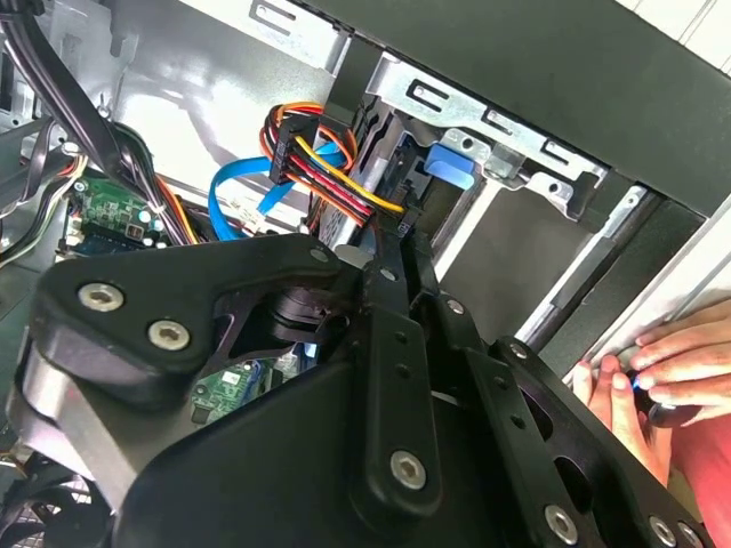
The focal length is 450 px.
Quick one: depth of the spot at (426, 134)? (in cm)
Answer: 15.1 centimetres
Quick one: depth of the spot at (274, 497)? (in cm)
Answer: 6.1 centimetres
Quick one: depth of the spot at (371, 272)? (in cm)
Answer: 12.0 centimetres
